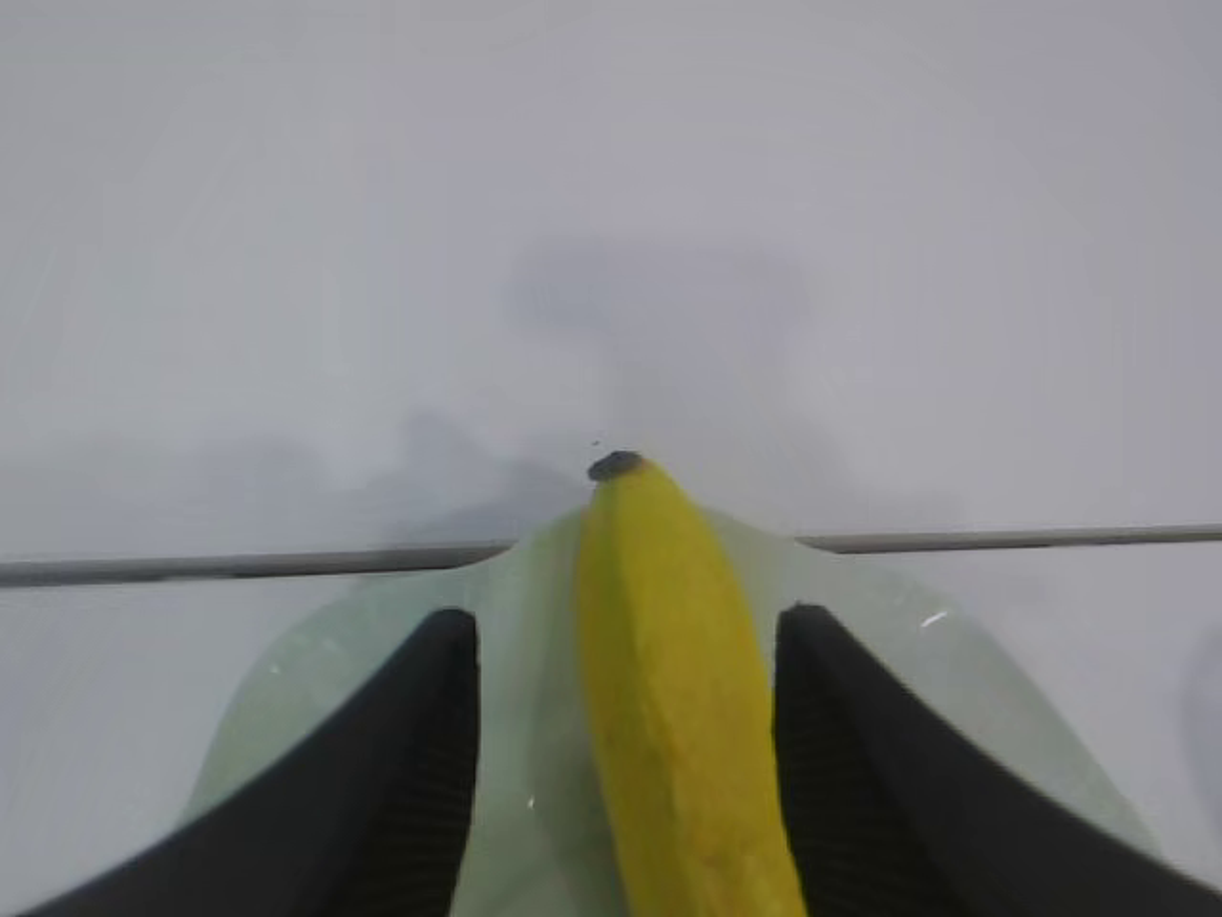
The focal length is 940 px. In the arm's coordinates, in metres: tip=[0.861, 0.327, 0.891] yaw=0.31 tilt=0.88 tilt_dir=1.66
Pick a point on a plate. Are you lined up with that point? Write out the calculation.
Plate: pixel (541, 858)
Spot straight below the gripper: (502, 780)
Gap right in the image ~ 0.010 m
Gap up in the image ~ -0.015 m
Image right, in the arm's axes = (cos(yaw), sin(yaw)) = (cos(0.31), sin(0.31)) = (0.952, 0.305)
Image up, in the arm's axes = (-sin(yaw), cos(yaw)) = (-0.305, 0.952)
Move = gap right * image right + gap up * image up = 0.010 * (0.952, 0.305) + (-0.015) * (-0.305, 0.952) = (0.014, -0.011) m
Goal = tip + move = (0.861, 0.327) + (0.014, -0.011) = (0.875, 0.316) m
Length of the move = sqrt(0.014**2 + (-0.011)**2) = 0.018 m
Lined up (within 0.02 m)? 0.018 < 0.02, so yes
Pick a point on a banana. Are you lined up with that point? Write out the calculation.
Banana: pixel (676, 686)
Spot straight below the gripper: (502, 780)
Gap right in the image ~ 0.022 m
Gap up in the image ~ 0.010 m
Image right, in the arm's axes = (cos(yaw), sin(yaw)) = (cos(0.31), sin(0.31)) = (0.952, 0.305)
Image up, in the arm's axes = (-sin(yaw), cos(yaw)) = (-0.305, 0.952)
Move = gap right * image right + gap up * image up = 0.022 * (0.952, 0.305) + 0.010 * (-0.305, 0.952) = (0.018, 0.016) m
Goal = tip + move = (0.861, 0.327) + (0.018, 0.016) = (0.879, 0.343) m
Length of the move = sqrt(0.018**2 + 0.016**2) = 0.024 m
Lined up (within 0.02 m)? 0.024 >= 0.02, so no
